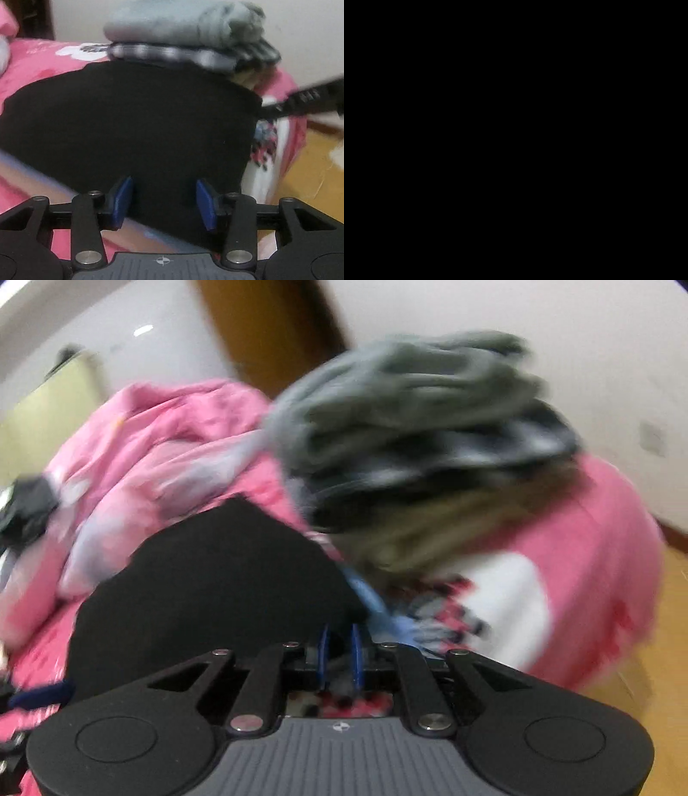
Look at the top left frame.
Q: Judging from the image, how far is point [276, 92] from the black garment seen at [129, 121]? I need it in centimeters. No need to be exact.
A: 32
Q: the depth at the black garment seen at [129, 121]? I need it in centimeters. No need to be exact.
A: 21
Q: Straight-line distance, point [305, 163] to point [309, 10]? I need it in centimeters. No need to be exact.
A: 70
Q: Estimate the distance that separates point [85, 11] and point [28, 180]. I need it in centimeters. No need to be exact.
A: 164
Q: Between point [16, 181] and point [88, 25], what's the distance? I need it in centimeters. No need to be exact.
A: 161
